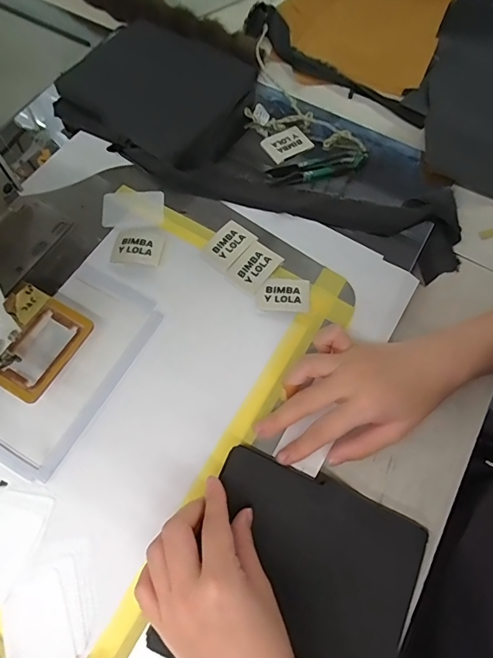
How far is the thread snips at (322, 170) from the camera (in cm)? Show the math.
Opposite edges: (267, 181), (366, 157)
True size: about 10.9 cm
Apparent size = sqrt((366 - 267)^2 + (181 - 157)^2) = 102 px
Focal length: about 430 px
Distance = focal length * true size / apparent size = 430 * 10.9 / 102 = 46.0 cm
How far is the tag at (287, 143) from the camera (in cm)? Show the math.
Opposite edges: (267, 154), (305, 135)
True size: about 4.6 cm
Apparent size = sqrt((305 - 267)^2 + (154 - 135)^2) = 42 px
Distance = focal length * true size / apparent size = 430 * 4.6 / 42 = 47.1 cm
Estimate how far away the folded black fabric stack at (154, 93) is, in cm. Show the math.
Opposite edges: (61, 75), (244, 132)
True size: about 20.8 cm
Apparent size = sqrt((244 - 61)^2 + (132 - 75)^2) = 192 px
Distance = focal length * true size / apparent size = 430 * 20.8 / 192 = 46.6 cm
